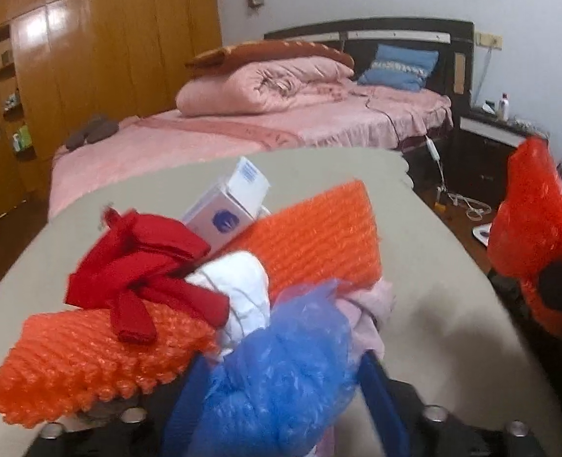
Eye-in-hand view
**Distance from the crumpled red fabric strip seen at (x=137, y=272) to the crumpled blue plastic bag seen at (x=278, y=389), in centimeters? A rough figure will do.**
10 centimeters

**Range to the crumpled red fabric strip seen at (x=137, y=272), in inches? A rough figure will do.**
6 inches

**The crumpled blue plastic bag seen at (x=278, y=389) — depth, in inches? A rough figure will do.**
3 inches

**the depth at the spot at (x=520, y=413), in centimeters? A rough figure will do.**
10 centimeters

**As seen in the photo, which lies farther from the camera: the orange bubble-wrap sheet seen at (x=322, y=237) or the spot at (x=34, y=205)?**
the spot at (x=34, y=205)

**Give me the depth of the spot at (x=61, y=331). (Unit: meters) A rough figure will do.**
0.10 meters

